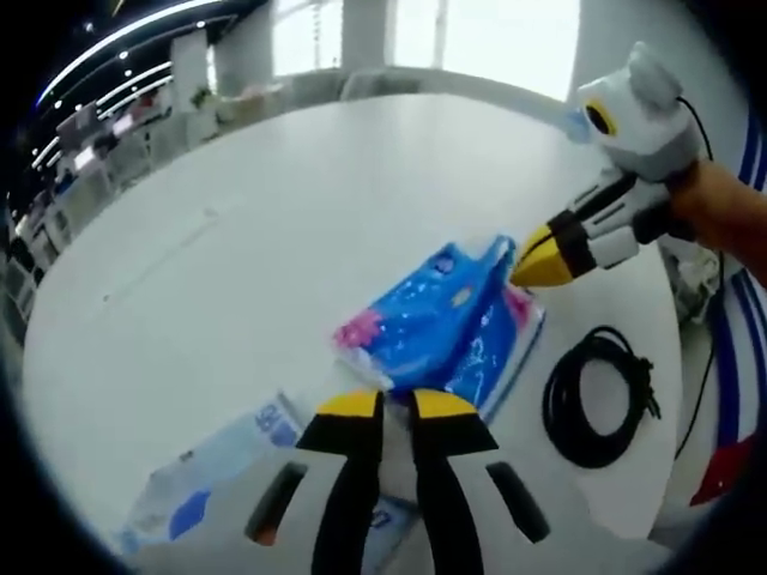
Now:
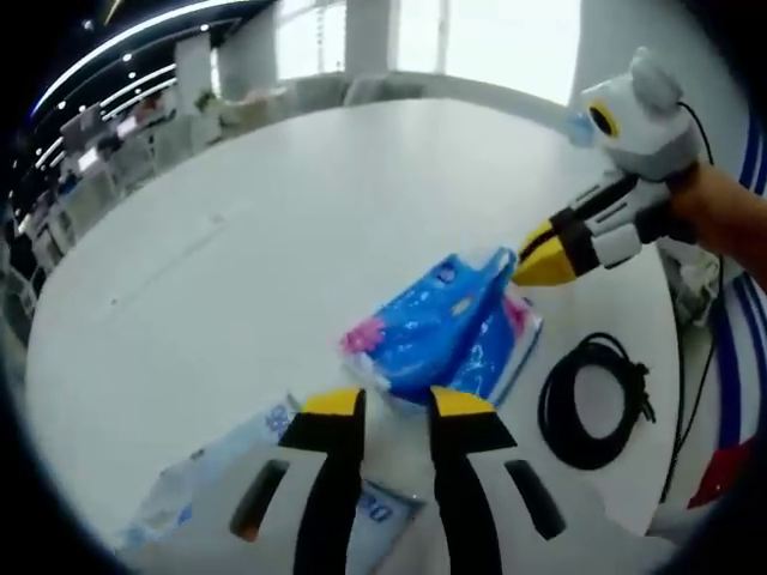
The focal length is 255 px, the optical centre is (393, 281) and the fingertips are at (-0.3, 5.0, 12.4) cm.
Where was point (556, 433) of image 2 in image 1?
[561, 430]
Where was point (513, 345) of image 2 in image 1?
[515, 337]
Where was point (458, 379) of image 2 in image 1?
[458, 375]
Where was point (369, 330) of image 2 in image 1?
[366, 322]
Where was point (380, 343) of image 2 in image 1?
[377, 336]
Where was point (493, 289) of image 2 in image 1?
[493, 278]
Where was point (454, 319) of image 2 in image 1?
[456, 310]
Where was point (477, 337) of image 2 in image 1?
[478, 330]
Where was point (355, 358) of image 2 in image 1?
[353, 354]
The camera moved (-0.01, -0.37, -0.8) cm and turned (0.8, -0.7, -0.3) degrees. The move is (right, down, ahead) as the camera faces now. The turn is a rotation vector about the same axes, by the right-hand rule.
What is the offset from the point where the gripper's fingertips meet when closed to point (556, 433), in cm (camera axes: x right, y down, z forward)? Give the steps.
In image 1: (561, 430)
Lens distortion: too large to triangulate
Estimated depth ≈ 12.0 cm
Right of the camera ≈ 10.8 cm
Down from the camera ≈ 10.0 cm
Offset = (right, down, depth) − fingertips = (10.8, 10.0, 12.0) − (-0.3, 5.0, 12.4) = (11.1, 5.0, -0.4) cm
Is that point where the fingertips would close? no
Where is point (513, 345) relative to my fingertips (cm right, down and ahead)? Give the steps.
In image 1: (515, 337)
Lens distortion: small
Without the rotation = (515, 337) rotated by (-0.8, 0.7, 0.3) degrees = (519, 342)
Parallax in x = 519 − 513 = 6 px, too small to triangulate
Estimated depth ≈ 16.7 cm
Right of the camera ≈ 8.7 cm
Down from the camera ≈ 4.7 cm
Offset = (right, down, depth) − fingertips = (8.7, 4.7, 16.7) − (-0.3, 5.0, 12.4) = (9.0, -0.3, 4.3) cm
Is that point where the fingertips would close? no
